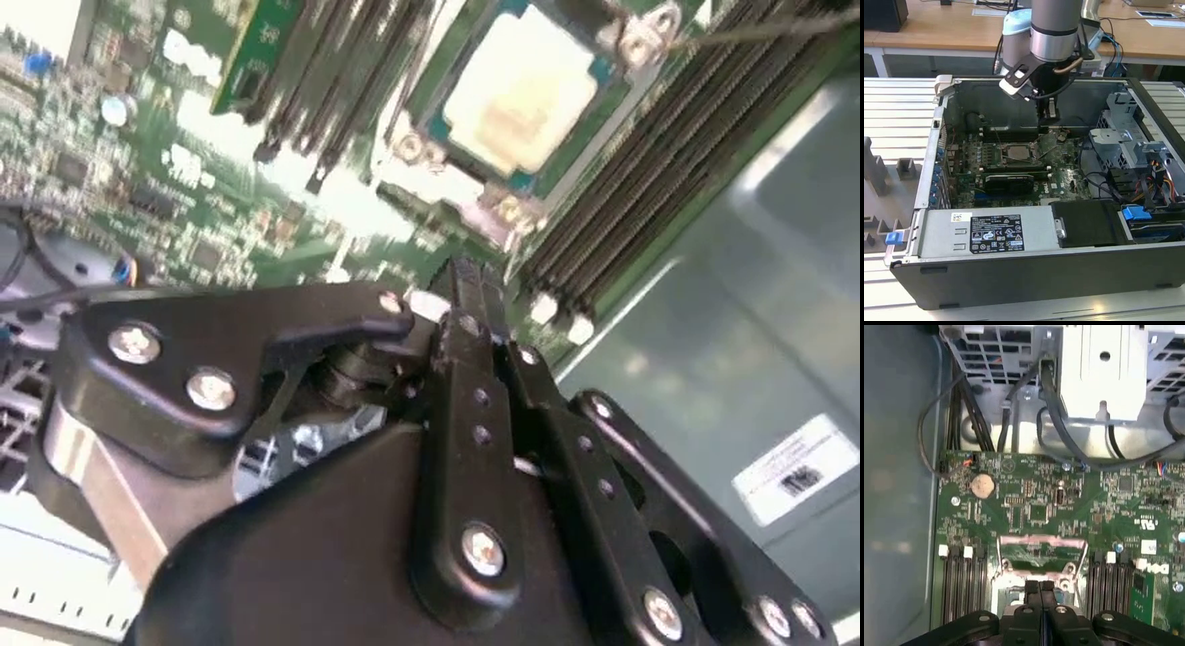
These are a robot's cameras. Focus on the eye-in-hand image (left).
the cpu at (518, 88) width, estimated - 43 mm
